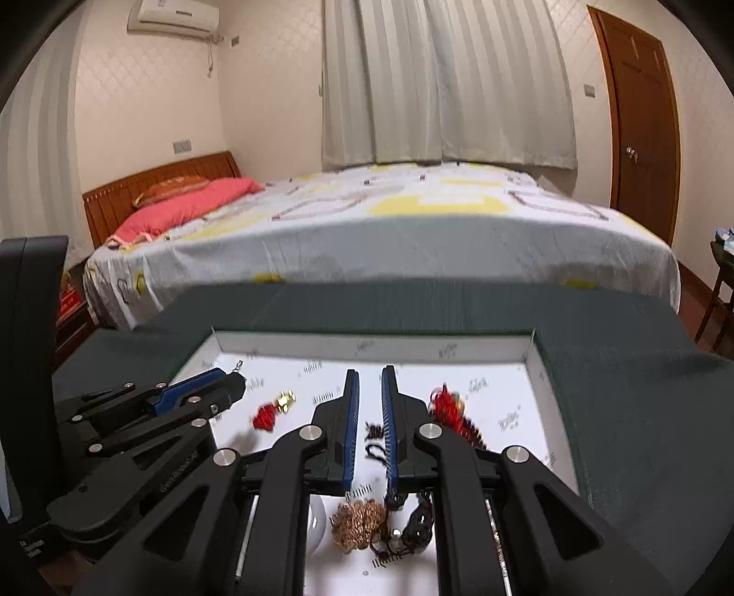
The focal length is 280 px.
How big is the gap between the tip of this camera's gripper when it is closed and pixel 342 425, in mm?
47

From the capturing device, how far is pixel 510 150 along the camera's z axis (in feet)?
4.43

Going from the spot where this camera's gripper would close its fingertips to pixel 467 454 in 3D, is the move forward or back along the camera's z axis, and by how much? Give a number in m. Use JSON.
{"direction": "back", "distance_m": 0.063}

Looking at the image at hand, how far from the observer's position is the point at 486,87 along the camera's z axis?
1.18m

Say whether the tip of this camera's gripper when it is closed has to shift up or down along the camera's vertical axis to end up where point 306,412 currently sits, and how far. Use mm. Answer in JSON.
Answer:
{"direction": "down", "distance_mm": 48}

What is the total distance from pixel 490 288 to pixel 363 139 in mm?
1620

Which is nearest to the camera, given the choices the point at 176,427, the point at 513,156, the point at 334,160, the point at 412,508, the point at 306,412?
the point at 176,427

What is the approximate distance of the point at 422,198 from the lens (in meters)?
0.56

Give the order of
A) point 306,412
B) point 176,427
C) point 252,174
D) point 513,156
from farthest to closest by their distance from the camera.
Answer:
point 252,174 → point 513,156 → point 306,412 → point 176,427

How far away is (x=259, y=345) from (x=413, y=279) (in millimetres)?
259

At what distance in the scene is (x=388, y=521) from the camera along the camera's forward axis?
132 millimetres

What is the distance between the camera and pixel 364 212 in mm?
504

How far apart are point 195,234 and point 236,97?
1.82m

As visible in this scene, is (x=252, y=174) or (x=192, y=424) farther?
(x=252, y=174)

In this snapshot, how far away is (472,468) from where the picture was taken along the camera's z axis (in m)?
0.06

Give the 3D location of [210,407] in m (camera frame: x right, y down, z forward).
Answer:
(-0.081, 0.050, 0.118)

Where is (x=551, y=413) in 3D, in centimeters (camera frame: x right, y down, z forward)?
(12.8, 7.4, 15.8)

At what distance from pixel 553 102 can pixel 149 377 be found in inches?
83.73

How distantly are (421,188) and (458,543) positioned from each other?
2.528 feet

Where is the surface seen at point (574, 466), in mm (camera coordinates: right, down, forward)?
(119, 92, 112)

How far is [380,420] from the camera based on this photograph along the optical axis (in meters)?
0.20

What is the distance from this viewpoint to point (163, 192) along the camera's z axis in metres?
1.03

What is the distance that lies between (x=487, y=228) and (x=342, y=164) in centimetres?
158.5

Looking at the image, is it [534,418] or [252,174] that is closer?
[534,418]

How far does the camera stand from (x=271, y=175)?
6.295 feet

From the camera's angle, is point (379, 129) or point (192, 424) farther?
point (379, 129)

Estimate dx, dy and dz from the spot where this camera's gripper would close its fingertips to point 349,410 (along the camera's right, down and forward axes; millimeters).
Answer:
(-9, -1, -37)
